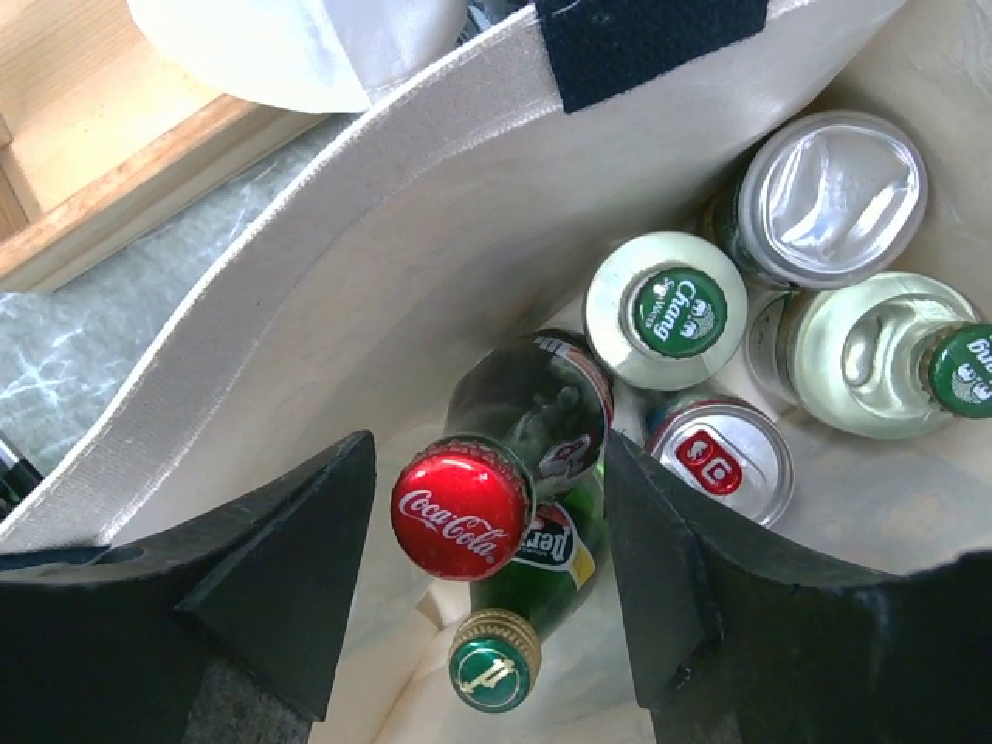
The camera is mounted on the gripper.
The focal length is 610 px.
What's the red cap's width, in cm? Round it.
3 cm
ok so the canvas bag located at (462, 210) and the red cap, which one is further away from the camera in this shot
the canvas bag
